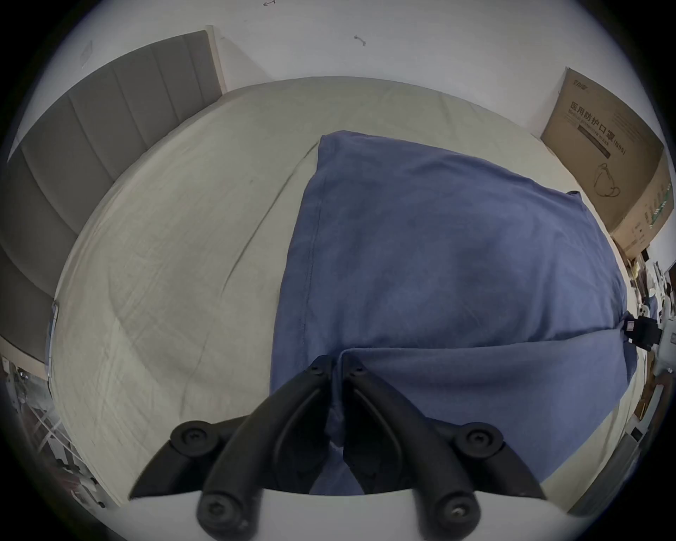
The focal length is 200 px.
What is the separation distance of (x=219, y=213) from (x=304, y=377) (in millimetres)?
154

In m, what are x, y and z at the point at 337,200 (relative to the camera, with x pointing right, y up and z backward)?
(-0.001, 0.058, -0.155)

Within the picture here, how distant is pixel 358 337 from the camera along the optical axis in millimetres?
108

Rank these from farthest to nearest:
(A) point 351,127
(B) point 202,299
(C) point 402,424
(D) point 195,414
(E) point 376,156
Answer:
(A) point 351,127, (E) point 376,156, (B) point 202,299, (D) point 195,414, (C) point 402,424

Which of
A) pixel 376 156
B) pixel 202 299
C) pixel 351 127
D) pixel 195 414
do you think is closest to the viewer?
pixel 195 414

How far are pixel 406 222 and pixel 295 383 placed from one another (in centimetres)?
13.1

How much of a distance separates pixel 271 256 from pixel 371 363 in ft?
0.310

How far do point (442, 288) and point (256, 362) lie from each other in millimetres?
123

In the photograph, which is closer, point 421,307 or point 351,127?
point 421,307

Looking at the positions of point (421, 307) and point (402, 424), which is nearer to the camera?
point (402, 424)

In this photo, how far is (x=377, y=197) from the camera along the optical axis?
156 mm

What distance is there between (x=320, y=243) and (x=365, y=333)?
6.7cm

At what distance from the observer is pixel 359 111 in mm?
272

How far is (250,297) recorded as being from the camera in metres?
0.120

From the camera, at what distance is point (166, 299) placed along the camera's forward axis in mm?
117

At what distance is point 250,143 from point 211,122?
23.8 centimetres

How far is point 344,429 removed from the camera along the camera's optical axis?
0.084m

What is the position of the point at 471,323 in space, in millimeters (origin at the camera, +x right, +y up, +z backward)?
(86, -34, -108)

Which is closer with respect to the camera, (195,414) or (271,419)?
(271,419)

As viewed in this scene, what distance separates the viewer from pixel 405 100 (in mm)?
333

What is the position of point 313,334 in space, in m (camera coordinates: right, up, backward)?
(-0.014, -0.035, -0.108)

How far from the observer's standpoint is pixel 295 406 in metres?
0.063

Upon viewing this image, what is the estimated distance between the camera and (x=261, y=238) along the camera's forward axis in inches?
5.54
